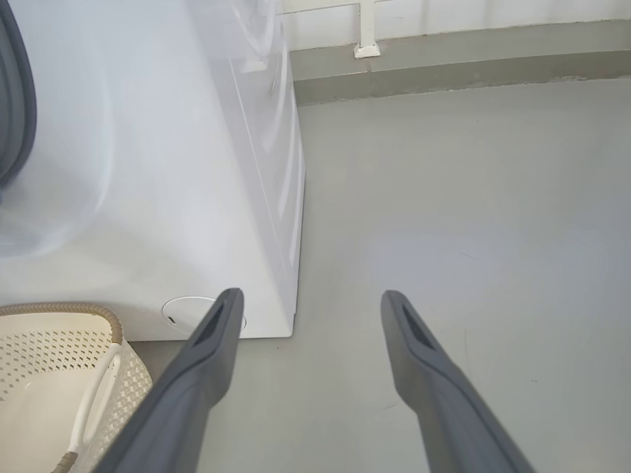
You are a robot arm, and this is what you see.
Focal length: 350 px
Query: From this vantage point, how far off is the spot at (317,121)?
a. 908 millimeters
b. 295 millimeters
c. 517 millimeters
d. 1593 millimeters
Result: a.
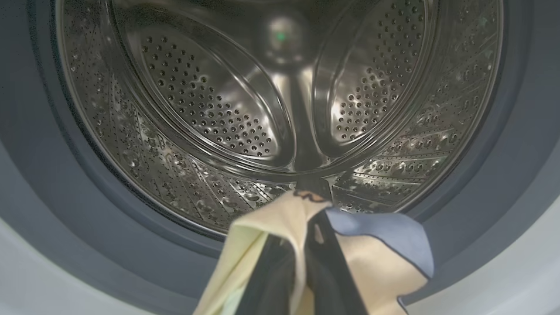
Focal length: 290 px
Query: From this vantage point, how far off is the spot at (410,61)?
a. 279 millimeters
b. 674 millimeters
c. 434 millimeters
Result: c.
